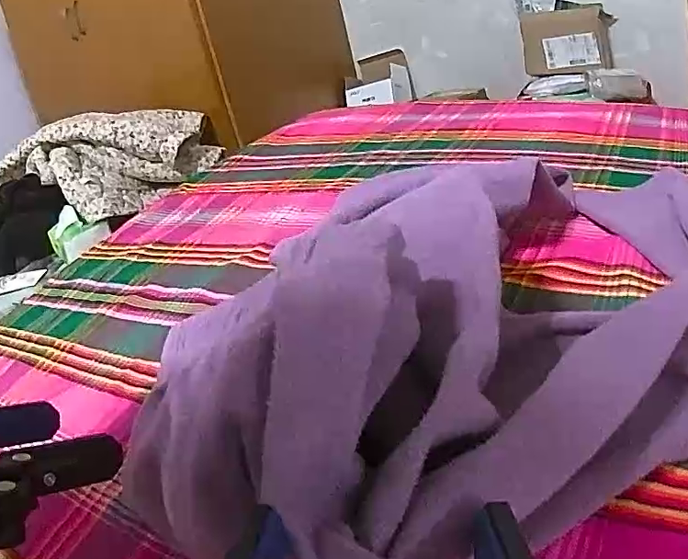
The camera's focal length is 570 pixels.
Could you tell me how far apart the spot at x=100, y=310 and the spot at x=33, y=228 really are? approx. 0.693m
I'm wondering how far the spot at x=305, y=94 is from the spot at x=470, y=108. approx. 0.814m
Report the depth value at the spot at x=100, y=310. approx. 0.413m
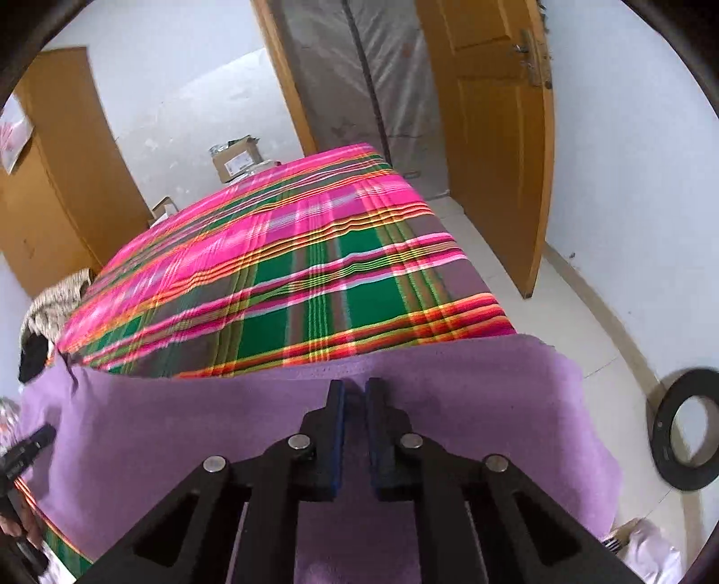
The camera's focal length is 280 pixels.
Could you tell me how far apart the spot at x=574, y=249 and the spot at x=503, y=109 really are? approx. 0.635m
I'm wondering how far the spot at x=284, y=272 is from the spot at x=310, y=342. approx. 0.088m
Report the depth value at the spot at x=284, y=272. approx. 0.229m
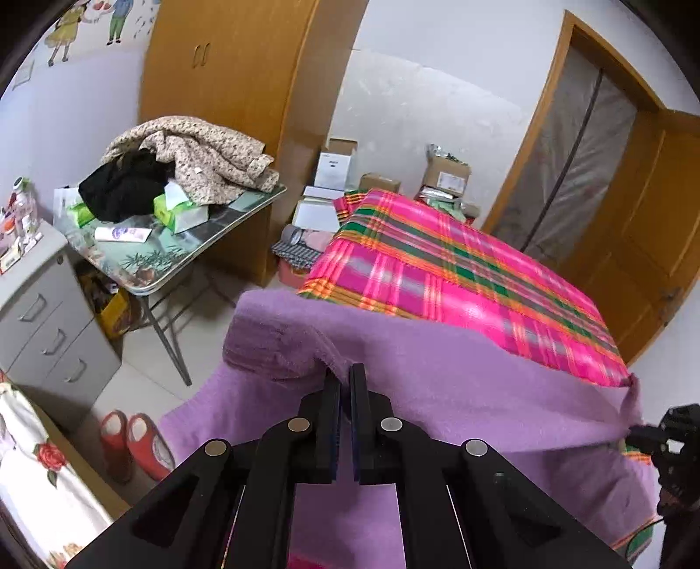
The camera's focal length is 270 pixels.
Could you tell me how far apart the spot at x=435, y=180 and the spot at x=152, y=192 really are? approx. 1.140m
I'm wondering how far the spot at x=192, y=111 is from the spot at x=185, y=139. approx. 0.388m
Report the depth value at the spot at x=435, y=180. approx. 1.138m
